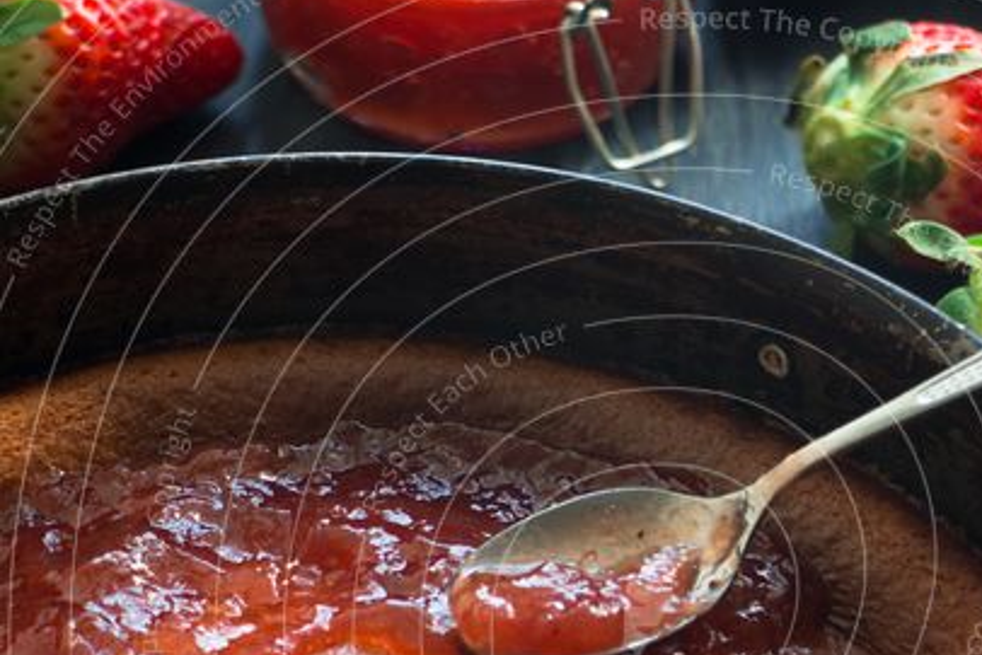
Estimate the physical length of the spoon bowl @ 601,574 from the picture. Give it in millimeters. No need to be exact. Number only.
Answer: 44
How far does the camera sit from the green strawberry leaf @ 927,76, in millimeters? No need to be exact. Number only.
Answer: 547
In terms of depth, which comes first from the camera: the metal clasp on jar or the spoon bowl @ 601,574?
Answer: spoon bowl
